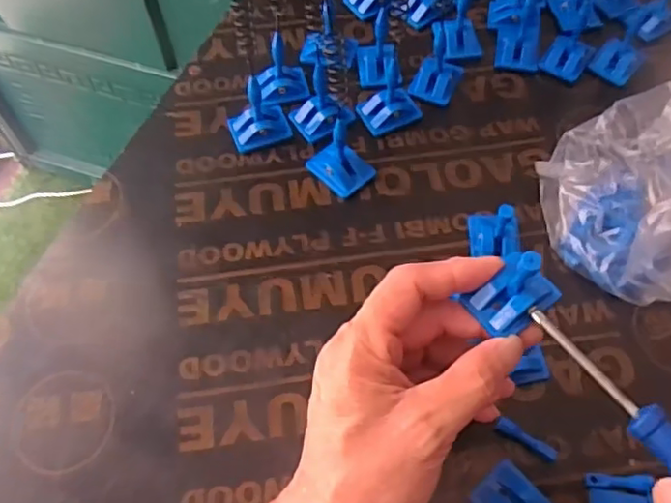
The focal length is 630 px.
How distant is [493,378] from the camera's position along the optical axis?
29.7 cm

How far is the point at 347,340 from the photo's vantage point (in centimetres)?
29.7

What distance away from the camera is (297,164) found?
1.587 feet

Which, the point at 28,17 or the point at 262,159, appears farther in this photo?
the point at 28,17

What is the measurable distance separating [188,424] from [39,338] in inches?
4.70

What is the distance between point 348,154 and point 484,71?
0.156 metres

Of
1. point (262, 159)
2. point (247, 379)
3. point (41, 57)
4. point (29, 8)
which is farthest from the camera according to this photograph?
point (41, 57)

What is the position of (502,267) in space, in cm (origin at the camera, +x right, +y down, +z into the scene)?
(8.6, 0.8, 32.5)

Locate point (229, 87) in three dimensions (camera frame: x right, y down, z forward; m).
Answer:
(-0.089, -0.138, 0.528)

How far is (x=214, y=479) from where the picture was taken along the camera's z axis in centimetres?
37.0

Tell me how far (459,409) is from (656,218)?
17.5cm

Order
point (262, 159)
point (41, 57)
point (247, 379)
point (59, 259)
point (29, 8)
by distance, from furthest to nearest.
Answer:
1. point (41, 57)
2. point (29, 8)
3. point (262, 159)
4. point (59, 259)
5. point (247, 379)

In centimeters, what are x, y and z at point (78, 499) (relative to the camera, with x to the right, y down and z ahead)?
(-15.0, 14.5, 36.7)

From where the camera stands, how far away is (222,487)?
368 mm

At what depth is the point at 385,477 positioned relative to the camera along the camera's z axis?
0.276 meters

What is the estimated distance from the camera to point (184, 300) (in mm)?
428

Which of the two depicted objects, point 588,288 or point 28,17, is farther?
point 28,17

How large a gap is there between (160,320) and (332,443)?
0.186 m

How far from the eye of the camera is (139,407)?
39.4cm

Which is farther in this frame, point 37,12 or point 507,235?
point 37,12

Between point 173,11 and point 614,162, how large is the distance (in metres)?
0.721

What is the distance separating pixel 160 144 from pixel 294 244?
5.60 inches

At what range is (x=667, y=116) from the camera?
40.5 centimetres
